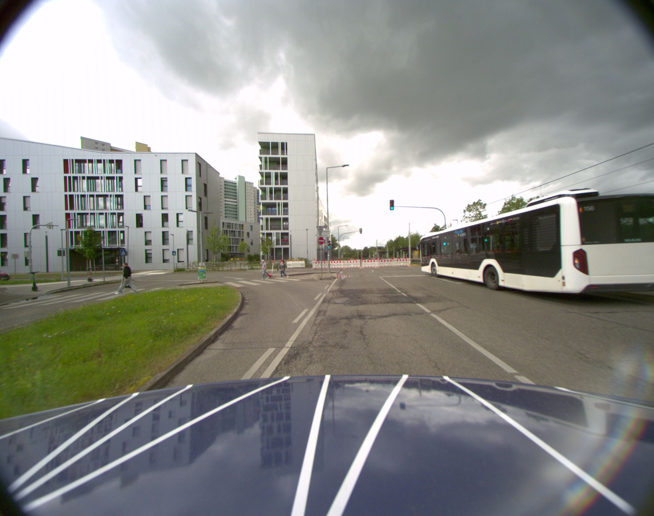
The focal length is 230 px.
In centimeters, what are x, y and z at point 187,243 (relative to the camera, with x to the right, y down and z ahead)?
(-2233, -272, 3635)

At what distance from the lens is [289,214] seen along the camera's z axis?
42754 millimetres

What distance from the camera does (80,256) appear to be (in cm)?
3553

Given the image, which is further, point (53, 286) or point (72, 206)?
point (72, 206)

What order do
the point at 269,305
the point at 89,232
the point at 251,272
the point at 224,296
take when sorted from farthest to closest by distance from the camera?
the point at 89,232, the point at 251,272, the point at 224,296, the point at 269,305

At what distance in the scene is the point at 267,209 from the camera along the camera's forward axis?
4475 centimetres

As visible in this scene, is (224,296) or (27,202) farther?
(27,202)

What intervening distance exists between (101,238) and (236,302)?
117 feet

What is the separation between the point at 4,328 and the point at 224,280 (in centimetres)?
1325

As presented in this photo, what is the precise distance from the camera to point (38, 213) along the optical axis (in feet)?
115

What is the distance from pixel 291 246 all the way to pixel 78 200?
33182 millimetres

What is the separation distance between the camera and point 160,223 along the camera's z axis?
3590cm

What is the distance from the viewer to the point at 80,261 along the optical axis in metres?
35.4

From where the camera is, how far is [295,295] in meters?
10.5

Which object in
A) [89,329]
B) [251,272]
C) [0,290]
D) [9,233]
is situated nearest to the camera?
[89,329]

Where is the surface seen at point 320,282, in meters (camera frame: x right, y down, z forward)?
(-0.51, 1.45, 15.44)

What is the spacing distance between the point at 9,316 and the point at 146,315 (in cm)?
673

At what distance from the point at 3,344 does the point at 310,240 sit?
39.3m

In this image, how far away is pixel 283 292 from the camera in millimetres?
11550

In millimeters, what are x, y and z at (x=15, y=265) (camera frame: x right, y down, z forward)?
(-47823, 784, 35052)

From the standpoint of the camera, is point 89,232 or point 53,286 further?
point 89,232

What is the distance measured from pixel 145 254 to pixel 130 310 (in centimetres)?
3709

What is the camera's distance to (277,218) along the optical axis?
43729 mm
